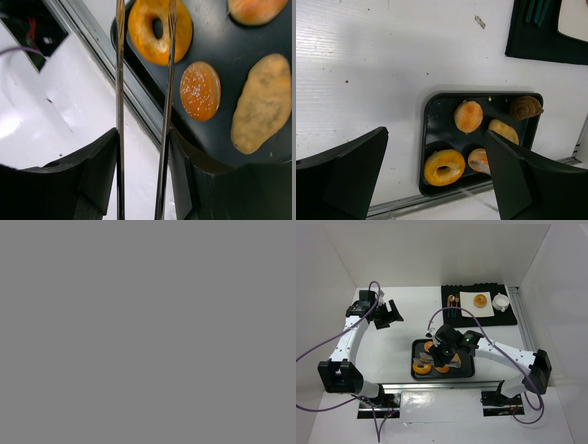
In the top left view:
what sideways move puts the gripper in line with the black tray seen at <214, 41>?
Right: 3.7 in.
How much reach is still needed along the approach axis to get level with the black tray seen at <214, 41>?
5.9 in.
